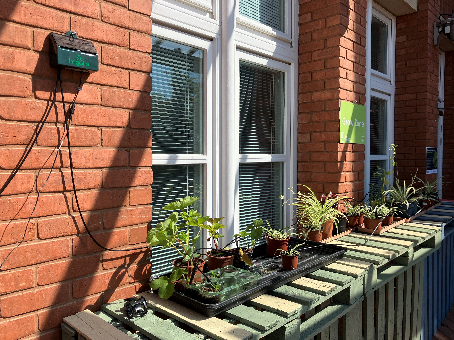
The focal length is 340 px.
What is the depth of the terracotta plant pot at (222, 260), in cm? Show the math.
Edges: (206, 255), (234, 255)
True size ≈ 13.8 cm
Size in the image = 234 - 206 = 28 px
Distance = focal length * true size / size in the image = 340 * 13.8 / 28 = 167.6 cm
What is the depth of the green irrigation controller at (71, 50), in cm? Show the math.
Edges: (49, 53), (97, 53)
True size ≈ 18.4 cm
Size in the image = 97 - 49 = 48 px
Distance = focal length * true size / size in the image = 340 * 18.4 / 48 = 130.3 cm
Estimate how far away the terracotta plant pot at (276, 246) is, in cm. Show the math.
Edges: (265, 237), (289, 237)
True size ≈ 14.4 cm
Size in the image = 289 - 265 = 24 px
Distance = focal length * true size / size in the image = 340 * 14.4 / 24 = 204.0 cm
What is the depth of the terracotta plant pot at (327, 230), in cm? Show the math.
Edges: (333, 219), (322, 239)
True size ≈ 16.7 cm
Size in the image = sqrt((333 - 322)^2 + (239 - 219)^2) = 23 px
Distance = focal length * true size / size in the image = 340 * 16.7 / 23 = 246.9 cm
